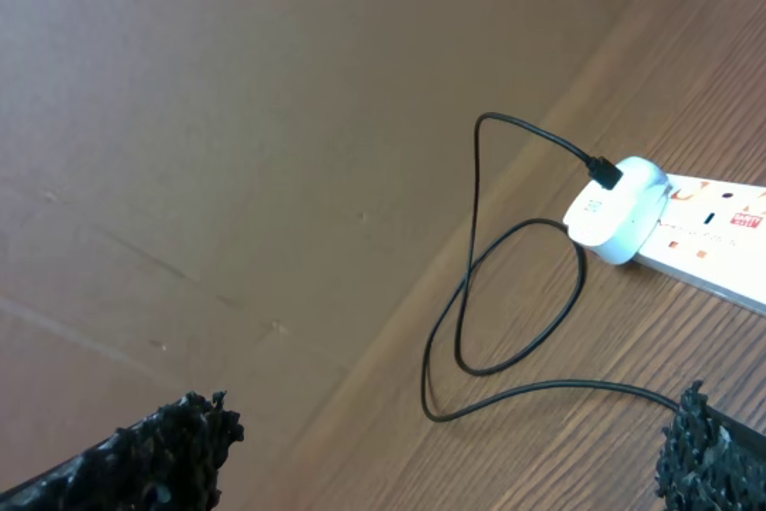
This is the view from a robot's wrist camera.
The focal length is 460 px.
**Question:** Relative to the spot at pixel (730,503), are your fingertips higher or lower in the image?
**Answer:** Higher.

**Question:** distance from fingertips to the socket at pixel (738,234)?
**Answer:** About 22.2 cm.

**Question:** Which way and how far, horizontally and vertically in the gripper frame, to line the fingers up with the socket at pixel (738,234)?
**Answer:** Right: 15.5 cm, down: 2.2 cm.

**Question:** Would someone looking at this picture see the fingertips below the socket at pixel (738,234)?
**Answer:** Yes.

